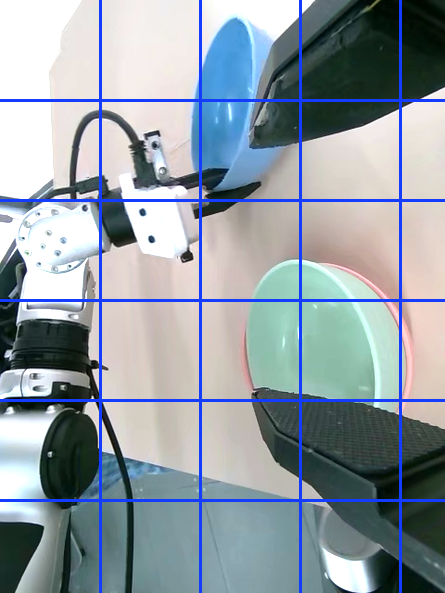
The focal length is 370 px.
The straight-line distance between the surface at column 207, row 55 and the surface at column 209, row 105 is 4.2 cm.
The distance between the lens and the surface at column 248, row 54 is 32.7 cm.
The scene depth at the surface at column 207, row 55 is 33.6 cm.
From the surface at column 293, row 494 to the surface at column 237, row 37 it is 41.2 cm.
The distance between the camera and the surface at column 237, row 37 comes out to 31.9 cm.
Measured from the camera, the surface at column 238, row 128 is 35.4 cm away.
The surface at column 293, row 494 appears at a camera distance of 32.9 cm.
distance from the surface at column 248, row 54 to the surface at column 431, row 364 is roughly 30.4 cm
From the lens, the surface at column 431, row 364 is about 25.1 cm away.
